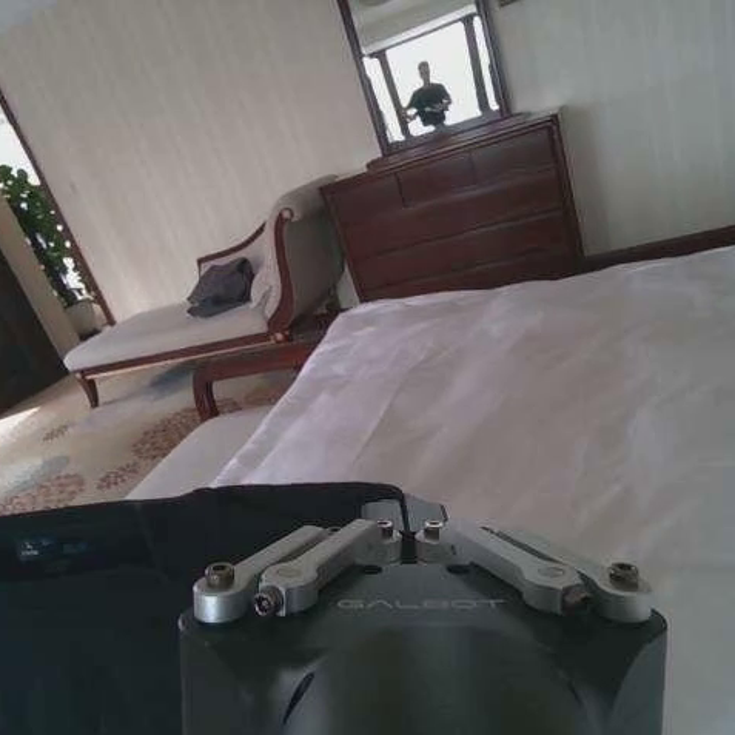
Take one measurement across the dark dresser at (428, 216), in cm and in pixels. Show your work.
True size ~ 112.8 cm
Opposite edges: (340, 233), (570, 190)
Apparent size = sqrt((570 - 340)**2 + (233 - 190)**2) = 234 px
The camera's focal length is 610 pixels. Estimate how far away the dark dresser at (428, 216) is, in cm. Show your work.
Depth = focal length * true size / apparent size = 610 * 112.8 / 234 = 294.1 cm
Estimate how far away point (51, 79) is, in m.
3.744
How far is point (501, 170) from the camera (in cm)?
273.7
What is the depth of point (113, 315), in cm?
444.5
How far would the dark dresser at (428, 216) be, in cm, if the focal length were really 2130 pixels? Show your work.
Depth = focal length * true size / apparent size = 2130 * 112.8 / 234 = 1026.8 cm
